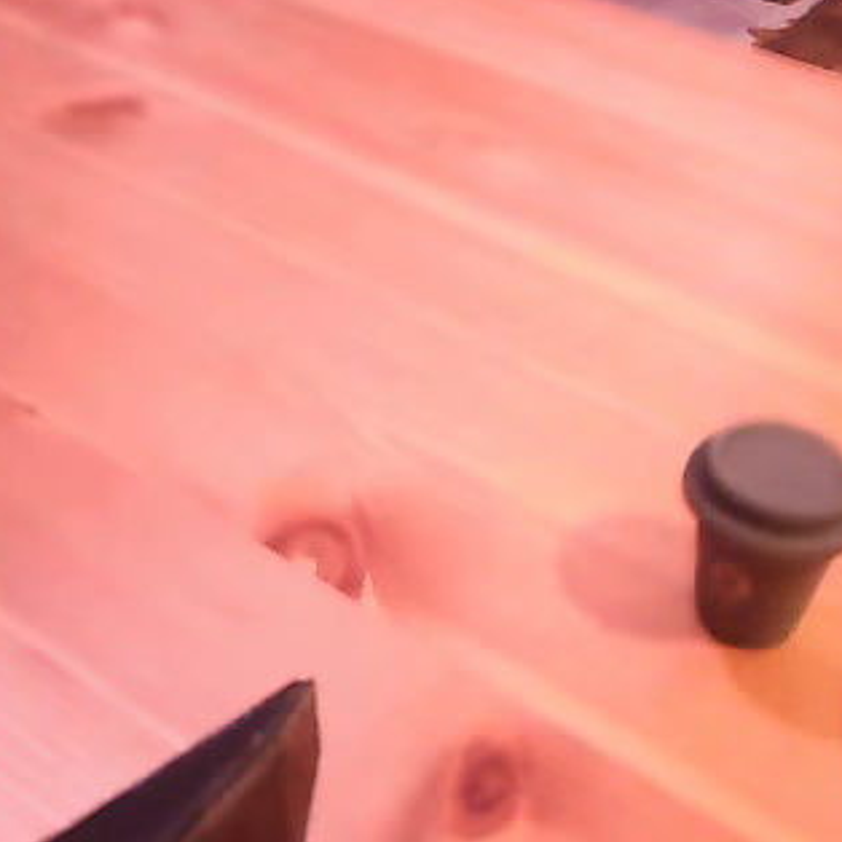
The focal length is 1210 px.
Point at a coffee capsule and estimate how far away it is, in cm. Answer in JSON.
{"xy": [773, 534], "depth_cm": 22.7}
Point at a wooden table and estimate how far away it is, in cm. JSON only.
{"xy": [68, 272], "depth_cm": 34.5}
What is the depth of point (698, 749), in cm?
23.5
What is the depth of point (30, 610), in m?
0.251
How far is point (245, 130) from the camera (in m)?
0.415
